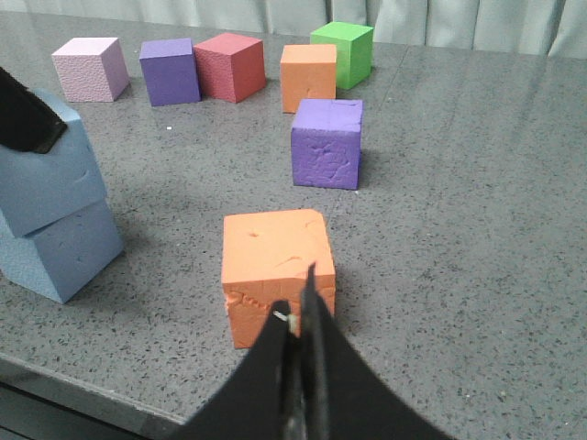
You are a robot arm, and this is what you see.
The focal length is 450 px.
Operator: How far back from the lens is the spot at (380, 316)?
Robot: 298 mm
Operator: quick q: the spot at (581, 15) under 1100 mm from the cam?
Robot: yes
Operator: Quick one: depth of the spot at (417, 369)?
Robot: 267 mm
Operator: The spot at (448, 326) — depth?
Robot: 290 mm
